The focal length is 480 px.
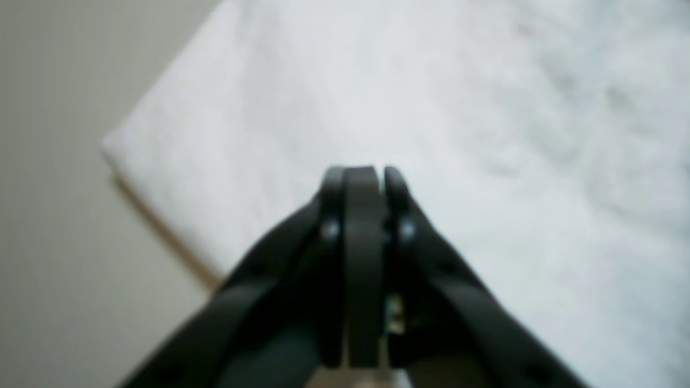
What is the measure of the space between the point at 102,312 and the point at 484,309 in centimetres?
16.4

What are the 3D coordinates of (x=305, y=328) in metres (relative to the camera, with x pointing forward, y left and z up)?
(0.095, 0.008, -0.027)

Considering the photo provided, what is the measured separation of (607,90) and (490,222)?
0.190ft

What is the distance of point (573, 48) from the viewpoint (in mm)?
159

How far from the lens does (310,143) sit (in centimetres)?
17.0

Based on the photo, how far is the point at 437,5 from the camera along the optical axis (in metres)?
0.170

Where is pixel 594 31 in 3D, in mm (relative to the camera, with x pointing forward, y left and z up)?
(158, -83, 54)

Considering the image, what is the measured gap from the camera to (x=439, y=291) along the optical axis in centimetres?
8.0

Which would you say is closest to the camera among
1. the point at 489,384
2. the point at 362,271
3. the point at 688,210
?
the point at 489,384

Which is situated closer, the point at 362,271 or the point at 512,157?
the point at 362,271

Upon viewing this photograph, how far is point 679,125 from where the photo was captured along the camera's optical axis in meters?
0.151

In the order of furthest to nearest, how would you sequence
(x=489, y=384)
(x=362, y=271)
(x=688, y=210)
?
(x=688, y=210)
(x=362, y=271)
(x=489, y=384)

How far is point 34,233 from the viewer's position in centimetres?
19.6

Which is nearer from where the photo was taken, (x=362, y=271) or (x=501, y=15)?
(x=362, y=271)

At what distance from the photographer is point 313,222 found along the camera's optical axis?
10.0cm

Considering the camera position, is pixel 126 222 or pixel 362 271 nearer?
pixel 362 271

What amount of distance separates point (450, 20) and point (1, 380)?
0.224 metres

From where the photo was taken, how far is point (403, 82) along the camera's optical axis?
0.169m

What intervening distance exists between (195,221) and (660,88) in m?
0.165

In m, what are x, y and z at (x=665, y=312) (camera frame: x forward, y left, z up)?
(0.141, -0.099, -0.036)

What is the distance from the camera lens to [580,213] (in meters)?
0.154

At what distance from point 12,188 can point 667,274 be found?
24.5 cm
